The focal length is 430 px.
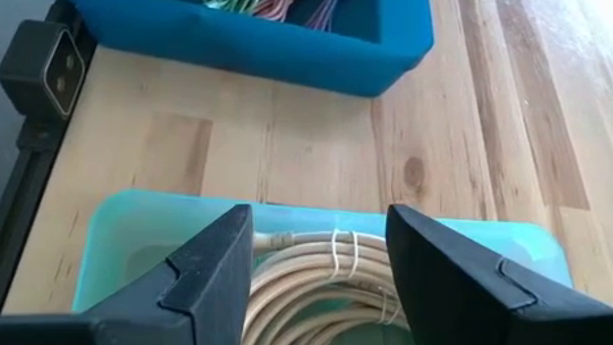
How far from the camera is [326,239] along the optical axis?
0.233 m

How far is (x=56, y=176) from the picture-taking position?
26.5 centimetres

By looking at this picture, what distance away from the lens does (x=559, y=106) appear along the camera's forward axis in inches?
15.85

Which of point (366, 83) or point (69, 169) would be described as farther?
point (366, 83)

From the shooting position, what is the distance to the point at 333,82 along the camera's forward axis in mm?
335

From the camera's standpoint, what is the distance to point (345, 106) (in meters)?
0.344

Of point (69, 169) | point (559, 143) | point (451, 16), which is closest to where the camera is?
point (69, 169)

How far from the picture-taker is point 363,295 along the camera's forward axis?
0.250 m

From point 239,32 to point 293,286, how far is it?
169mm

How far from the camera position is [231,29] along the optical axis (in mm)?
283

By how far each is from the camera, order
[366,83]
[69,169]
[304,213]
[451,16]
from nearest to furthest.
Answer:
1. [304,213]
2. [69,169]
3. [366,83]
4. [451,16]

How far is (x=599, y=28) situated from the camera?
471 mm

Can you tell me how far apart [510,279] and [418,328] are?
28mm

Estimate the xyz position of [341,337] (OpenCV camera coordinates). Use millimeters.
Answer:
(21, 99, 266)

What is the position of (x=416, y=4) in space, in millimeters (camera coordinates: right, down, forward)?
(86, -132, 333)

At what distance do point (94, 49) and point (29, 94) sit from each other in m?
0.082

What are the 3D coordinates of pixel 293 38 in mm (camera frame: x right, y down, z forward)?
(-9, -92, 289)

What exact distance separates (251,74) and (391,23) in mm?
135

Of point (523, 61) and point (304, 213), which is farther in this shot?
point (523, 61)

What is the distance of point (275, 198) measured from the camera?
0.296m

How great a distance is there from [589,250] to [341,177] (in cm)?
20.3

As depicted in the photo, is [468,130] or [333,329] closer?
[333,329]

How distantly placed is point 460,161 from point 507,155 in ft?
0.154
